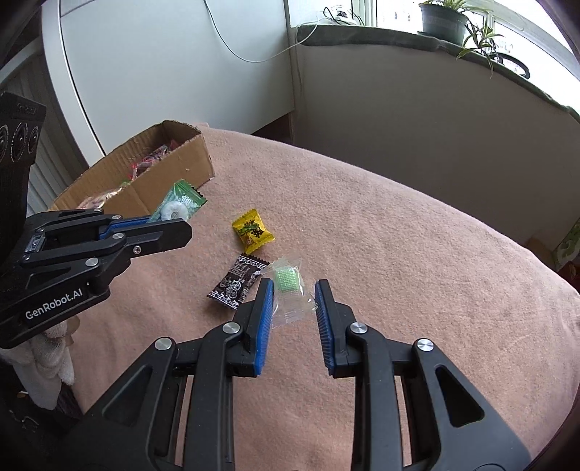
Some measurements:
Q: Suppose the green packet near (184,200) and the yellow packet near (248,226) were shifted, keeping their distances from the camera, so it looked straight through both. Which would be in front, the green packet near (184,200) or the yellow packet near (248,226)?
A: the green packet
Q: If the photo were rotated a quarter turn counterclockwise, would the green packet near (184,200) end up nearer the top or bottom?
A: bottom
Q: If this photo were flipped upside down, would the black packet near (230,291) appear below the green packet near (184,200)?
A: no
